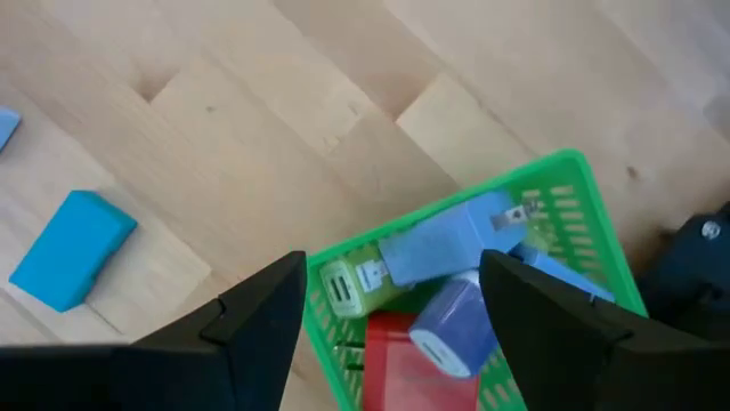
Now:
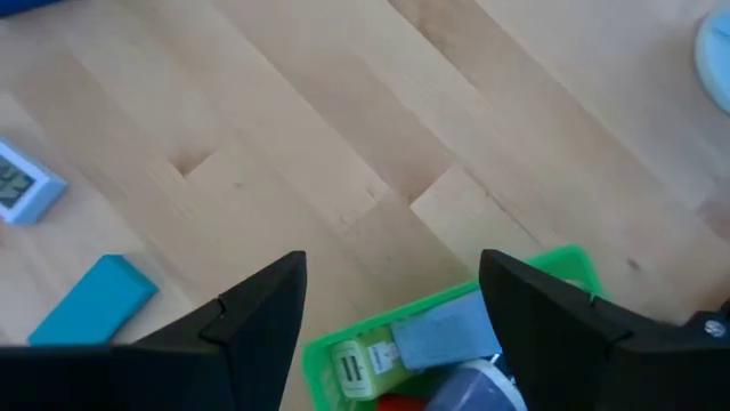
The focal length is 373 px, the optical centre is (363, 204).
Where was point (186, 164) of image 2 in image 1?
[149, 89]
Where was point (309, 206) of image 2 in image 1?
[287, 126]
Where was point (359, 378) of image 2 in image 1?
[349, 297]
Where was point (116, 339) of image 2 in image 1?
[103, 275]
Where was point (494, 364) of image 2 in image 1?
hidden
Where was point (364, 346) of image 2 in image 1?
[352, 266]
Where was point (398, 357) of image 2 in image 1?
[387, 275]
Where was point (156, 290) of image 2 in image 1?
[136, 224]
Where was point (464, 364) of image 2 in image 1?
[453, 277]
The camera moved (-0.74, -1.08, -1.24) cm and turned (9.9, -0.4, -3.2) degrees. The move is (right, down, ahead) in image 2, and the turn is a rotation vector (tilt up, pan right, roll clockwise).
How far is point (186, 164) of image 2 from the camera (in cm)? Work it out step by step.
In image 1: (149, 89)
Lens distortion: small
With the camera's turn undone = (149, 89) rotated by (-9.9, 0.4, 3.2) degrees = (165, 146)
Parallax in x = 165 - 186 = -21 px
Pixels from centre = 165 - 363 = -198 px
Depth = (focal length × move right - pixels from centre × move ahead) / parallax = (373 × (-0.74) - (-198) × (-1.24)) / (-21) = (-276.02 - 245.52) / (-21) = -521.54 / (-21) = 24.8 cm
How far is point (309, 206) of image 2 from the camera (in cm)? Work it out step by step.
In image 1: (287, 126)
Lens distortion: small
With the camera's turn undone = (287, 126) rotated by (-9.9, 0.4, 3.2) degrees = (294, 188)
Parallax in y = 188 - 206 = -18 px
Pixels from centre = 188 - 204 = -16 px
Depth = (focal length × move down - pixels from centre × move ahead) / parallax = (373 × (-1.08) - (-16) × (-1.24)) / (-18) = (-402.84 - 19.84) / (-18) = -422.68 / (-18) = 23.5 cm
